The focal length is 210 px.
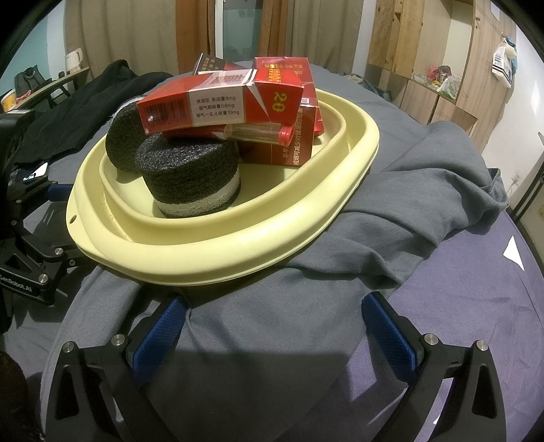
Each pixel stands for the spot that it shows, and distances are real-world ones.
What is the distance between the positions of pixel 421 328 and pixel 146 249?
0.547 feet

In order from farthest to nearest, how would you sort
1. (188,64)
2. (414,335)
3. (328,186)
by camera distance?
(188,64)
(328,186)
(414,335)

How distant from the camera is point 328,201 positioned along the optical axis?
0.355 feet

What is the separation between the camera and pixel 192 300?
116 millimetres

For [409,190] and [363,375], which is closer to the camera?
[363,375]

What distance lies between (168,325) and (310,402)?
0.266 feet

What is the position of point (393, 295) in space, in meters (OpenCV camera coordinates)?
(0.080, 0.049, 0.120)

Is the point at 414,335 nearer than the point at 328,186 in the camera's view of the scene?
Yes

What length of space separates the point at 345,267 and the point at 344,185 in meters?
0.047

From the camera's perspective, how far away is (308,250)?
4.73 inches

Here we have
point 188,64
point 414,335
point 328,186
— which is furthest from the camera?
point 188,64

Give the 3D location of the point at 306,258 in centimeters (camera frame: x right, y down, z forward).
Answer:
(1.9, 2.1, 11.9)

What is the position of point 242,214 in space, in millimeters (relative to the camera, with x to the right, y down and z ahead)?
(-15, -4, 113)

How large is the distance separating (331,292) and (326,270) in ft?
0.047

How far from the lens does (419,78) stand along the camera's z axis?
3.885 ft

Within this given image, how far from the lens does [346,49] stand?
1362 millimetres

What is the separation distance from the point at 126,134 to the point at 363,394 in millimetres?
262

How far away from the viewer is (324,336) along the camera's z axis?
4.06 inches

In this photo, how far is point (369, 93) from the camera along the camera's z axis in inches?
14.41

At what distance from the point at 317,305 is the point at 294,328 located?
0.019m

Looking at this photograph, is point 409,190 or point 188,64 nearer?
point 409,190

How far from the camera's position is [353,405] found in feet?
0.254

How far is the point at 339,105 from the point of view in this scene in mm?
200
